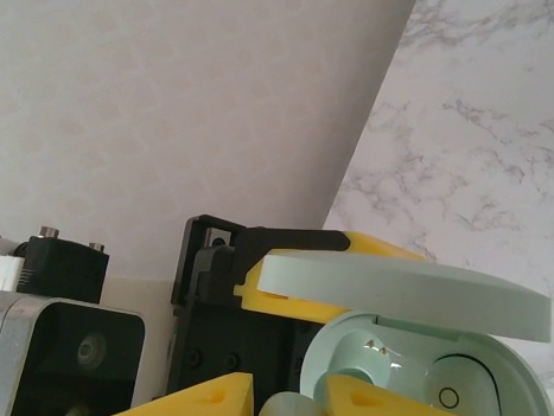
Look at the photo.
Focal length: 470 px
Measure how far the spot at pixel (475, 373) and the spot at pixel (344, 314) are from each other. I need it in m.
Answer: 0.035
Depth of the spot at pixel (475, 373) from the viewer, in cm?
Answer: 9.3
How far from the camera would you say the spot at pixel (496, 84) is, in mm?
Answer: 506
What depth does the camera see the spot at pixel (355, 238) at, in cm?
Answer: 13.0
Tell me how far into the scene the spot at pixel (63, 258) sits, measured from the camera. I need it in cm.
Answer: 12.8
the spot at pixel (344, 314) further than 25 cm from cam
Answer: No.
